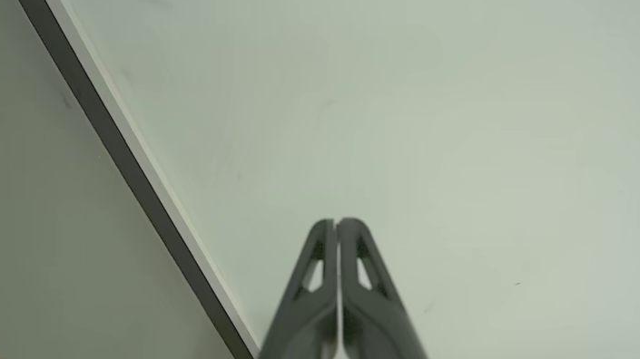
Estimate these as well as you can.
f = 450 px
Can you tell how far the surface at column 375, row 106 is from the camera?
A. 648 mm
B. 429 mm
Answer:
A.
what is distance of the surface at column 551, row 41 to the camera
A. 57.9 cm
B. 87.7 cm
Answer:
A.
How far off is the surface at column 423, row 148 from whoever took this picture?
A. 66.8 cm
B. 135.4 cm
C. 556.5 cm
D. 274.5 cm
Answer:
A.
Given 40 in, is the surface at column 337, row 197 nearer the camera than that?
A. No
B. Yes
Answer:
B.
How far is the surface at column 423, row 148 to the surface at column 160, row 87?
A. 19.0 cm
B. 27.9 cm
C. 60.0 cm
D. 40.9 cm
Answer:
D.
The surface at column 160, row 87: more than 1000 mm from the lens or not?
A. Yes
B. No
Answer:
B.
